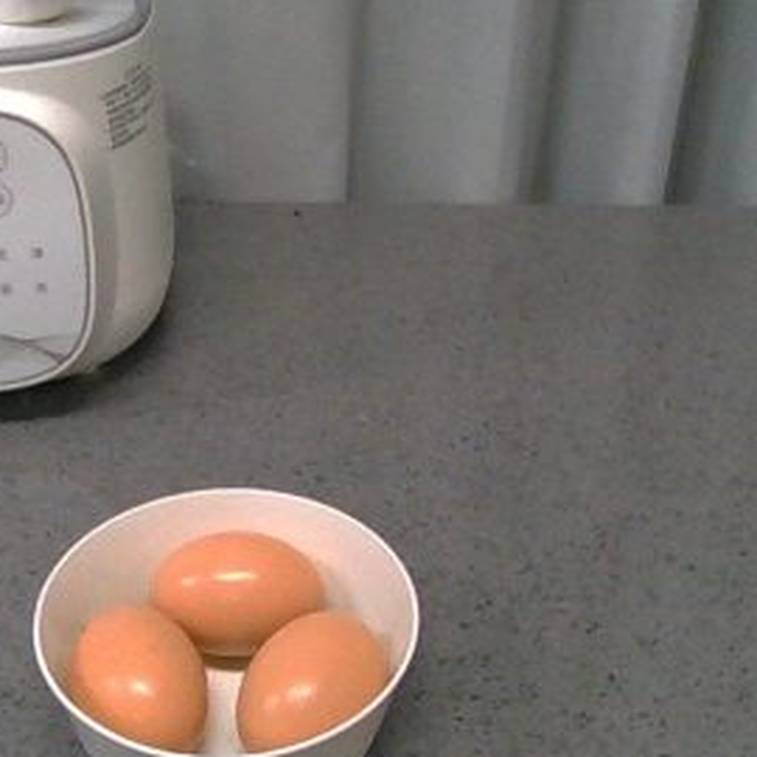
Edge to edge, the egg at column 318, row 671 spans 2 inches.
Measured from the camera, the egg at column 318, row 671 is 13 inches away.
